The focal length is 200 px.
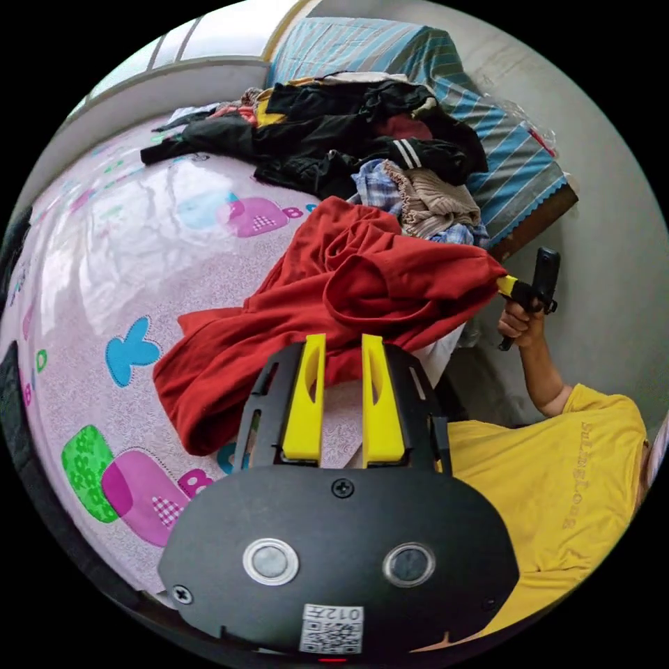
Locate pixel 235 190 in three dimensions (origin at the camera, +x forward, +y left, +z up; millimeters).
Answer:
(426, 290, 430)

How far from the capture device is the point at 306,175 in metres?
0.489

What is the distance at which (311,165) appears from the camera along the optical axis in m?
0.490

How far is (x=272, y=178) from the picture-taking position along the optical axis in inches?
18.81

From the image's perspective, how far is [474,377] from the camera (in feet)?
6.378

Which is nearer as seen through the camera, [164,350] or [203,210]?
[164,350]

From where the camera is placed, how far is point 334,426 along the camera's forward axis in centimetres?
29.3

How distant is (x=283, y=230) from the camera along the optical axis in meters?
0.427

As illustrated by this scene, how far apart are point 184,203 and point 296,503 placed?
0.641 meters

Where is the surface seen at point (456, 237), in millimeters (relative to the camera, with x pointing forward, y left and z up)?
(472, -359, 302)

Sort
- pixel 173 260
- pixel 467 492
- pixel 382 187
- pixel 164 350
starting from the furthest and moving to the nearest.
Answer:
1. pixel 382 187
2. pixel 173 260
3. pixel 164 350
4. pixel 467 492

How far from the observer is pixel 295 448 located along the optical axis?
6.4 centimetres

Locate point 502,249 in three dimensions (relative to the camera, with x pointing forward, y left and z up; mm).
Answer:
(906, -1068, 581)

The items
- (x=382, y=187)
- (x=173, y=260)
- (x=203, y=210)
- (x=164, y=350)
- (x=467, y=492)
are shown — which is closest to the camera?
(x=467, y=492)

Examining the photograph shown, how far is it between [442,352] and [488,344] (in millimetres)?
2276

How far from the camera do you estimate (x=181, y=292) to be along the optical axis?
0.287 m

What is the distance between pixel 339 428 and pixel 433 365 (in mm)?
287

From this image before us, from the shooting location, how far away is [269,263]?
37.8 cm

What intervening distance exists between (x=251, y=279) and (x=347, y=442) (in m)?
0.339

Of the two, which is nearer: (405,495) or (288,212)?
(405,495)

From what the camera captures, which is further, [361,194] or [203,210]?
[361,194]

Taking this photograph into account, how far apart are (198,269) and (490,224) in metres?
1.461

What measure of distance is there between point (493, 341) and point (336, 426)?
8.457 feet
